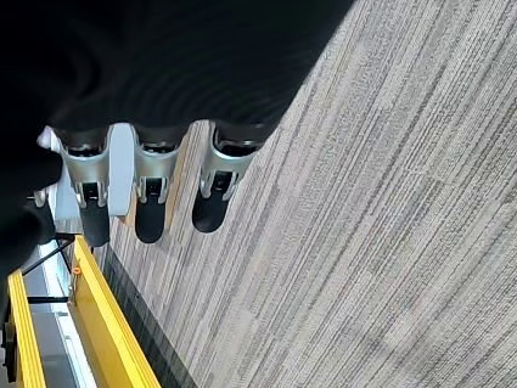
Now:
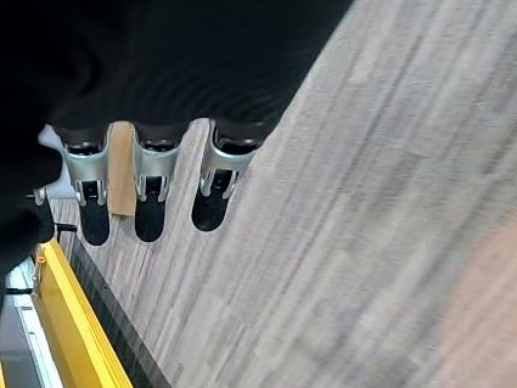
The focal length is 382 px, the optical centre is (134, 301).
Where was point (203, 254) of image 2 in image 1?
[232, 267]
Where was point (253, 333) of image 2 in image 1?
[281, 346]
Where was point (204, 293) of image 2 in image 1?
[234, 306]
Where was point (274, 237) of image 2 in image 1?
[300, 255]
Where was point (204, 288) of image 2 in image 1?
[234, 301]
